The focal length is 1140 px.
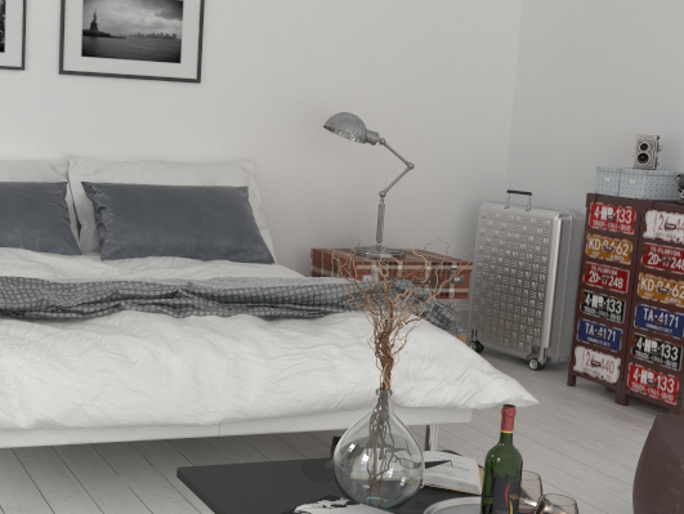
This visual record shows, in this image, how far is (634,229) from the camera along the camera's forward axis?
5.28m

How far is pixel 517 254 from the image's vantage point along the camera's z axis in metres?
6.05

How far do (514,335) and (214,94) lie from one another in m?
1.99

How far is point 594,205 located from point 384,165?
1.24 m

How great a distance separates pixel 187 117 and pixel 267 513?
3473mm

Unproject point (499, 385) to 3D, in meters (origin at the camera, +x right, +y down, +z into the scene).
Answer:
(0.51, 0.43, 3.82)

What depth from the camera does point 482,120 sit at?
21.4 feet

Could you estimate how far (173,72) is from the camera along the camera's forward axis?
18.6 ft

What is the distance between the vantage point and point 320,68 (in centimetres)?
603

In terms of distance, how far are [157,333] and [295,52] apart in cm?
277

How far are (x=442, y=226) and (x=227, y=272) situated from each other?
212 centimetres

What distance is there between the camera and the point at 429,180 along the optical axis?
642 centimetres

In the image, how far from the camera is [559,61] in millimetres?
6232

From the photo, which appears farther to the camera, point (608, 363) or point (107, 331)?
point (608, 363)

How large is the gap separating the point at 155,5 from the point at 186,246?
4.26 feet

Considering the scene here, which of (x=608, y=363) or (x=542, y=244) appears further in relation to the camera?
(x=542, y=244)

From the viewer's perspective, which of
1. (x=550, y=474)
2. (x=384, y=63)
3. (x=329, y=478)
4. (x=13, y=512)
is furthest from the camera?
(x=384, y=63)

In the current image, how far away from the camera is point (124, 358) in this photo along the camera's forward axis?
11.1 feet

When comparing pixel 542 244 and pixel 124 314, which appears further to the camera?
pixel 542 244

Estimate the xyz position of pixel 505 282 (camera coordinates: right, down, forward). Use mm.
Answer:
(852, 138, 6115)

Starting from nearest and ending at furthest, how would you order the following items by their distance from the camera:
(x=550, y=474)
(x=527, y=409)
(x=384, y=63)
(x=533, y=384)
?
(x=550, y=474) < (x=527, y=409) < (x=533, y=384) < (x=384, y=63)

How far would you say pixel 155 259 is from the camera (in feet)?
16.4

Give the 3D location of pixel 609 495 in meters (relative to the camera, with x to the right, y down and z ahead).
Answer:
(0.91, 0.81, 3.97)
